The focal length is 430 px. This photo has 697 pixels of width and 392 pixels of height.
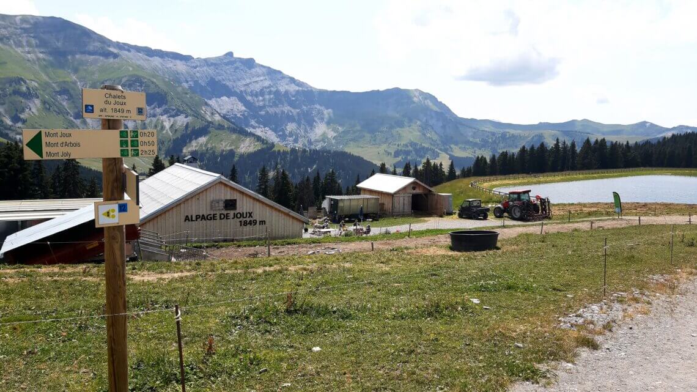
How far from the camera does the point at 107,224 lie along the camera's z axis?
661 centimetres

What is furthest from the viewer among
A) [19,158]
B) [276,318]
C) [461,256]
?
[19,158]

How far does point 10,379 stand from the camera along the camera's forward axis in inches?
335

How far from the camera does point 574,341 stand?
431 inches

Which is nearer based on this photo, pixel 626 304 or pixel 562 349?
pixel 562 349

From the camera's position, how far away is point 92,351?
9953 millimetres

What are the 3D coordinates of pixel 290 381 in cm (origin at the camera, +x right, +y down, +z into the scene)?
(-120, 381, 891)

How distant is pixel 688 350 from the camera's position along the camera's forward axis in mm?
10883

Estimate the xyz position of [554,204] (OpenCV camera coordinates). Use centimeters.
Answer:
(3236, 134, 6794)

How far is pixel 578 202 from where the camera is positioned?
71062mm

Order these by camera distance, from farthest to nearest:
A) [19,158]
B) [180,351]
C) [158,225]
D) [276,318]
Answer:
[19,158], [158,225], [276,318], [180,351]

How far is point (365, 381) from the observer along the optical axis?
29.2ft

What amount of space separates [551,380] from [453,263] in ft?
40.0

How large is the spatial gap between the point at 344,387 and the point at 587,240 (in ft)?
82.1

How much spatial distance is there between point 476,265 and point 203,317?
13129 millimetres

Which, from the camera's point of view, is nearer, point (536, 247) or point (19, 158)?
point (536, 247)

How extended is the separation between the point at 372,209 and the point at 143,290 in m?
45.8

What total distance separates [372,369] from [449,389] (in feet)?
5.70

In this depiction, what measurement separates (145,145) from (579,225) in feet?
135

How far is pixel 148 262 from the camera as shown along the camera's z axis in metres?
22.2

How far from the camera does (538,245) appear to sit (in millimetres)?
27016

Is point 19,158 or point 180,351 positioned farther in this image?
point 19,158

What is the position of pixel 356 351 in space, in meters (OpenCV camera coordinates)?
(0.20, 3.74, 10.42)
